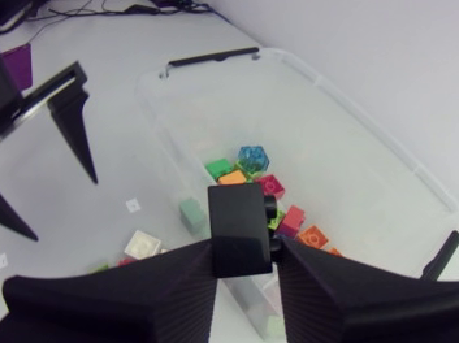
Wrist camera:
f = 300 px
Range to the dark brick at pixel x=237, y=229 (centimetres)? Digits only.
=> 10.5
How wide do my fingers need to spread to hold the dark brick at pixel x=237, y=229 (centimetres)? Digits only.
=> 2.1
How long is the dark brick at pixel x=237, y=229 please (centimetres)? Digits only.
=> 3.4
